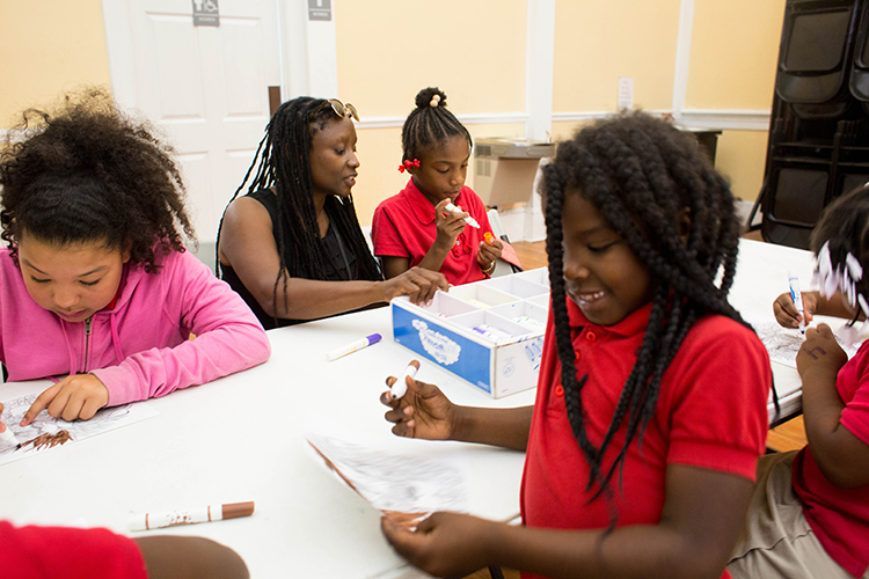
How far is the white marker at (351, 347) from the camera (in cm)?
130.7
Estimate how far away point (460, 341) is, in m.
1.236
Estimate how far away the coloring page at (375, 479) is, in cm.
82.0
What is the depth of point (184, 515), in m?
0.757
